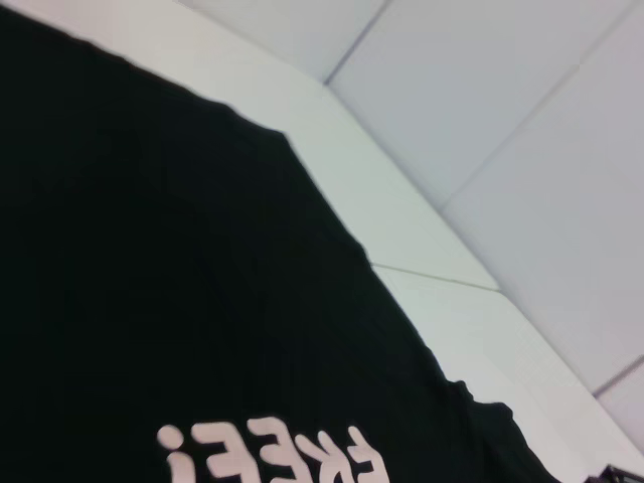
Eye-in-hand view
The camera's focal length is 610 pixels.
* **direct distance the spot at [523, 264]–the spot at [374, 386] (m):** 0.58
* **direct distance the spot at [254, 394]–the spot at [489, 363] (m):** 0.41
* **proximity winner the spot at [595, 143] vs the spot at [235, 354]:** spot at [235, 354]
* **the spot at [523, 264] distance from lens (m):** 0.98
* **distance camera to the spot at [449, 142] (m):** 1.09
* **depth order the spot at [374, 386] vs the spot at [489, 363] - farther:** spot at [489, 363]
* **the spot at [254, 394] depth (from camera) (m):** 0.38
